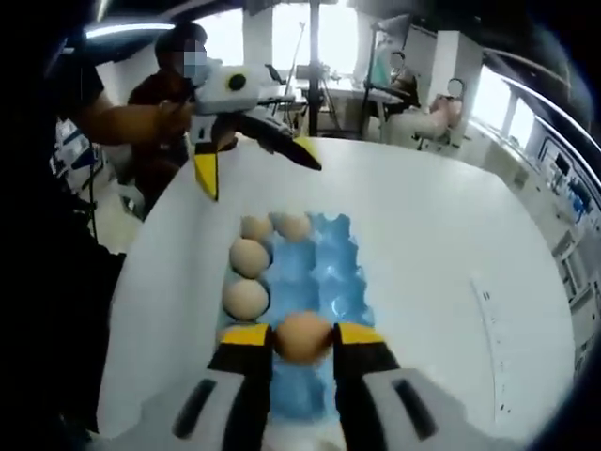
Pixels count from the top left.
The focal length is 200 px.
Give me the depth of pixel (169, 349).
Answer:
Roughly 0.154 m
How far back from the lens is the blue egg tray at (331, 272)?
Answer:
Roughly 0.202 m
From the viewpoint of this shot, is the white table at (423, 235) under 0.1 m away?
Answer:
No
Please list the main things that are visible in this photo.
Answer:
Eggs, an egg tray, a table, two grippers, people and windows.
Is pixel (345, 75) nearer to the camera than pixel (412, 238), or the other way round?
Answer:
Pixel (412, 238)
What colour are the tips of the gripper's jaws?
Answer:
The tips of the jaws are yellow.
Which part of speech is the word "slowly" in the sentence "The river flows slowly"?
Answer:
The word "slowly" is an adverb in that sentence.
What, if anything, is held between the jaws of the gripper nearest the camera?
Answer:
The gripper is holding a brown egg.
